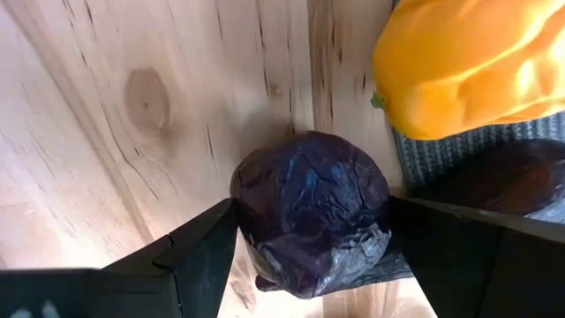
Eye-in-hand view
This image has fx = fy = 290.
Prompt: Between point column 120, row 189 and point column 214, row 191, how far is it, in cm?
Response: 4.0 cm.

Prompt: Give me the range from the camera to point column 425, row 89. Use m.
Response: 0.077 m.

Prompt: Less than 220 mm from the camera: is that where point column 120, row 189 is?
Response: Yes.

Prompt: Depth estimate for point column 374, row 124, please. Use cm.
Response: 12.2 cm.

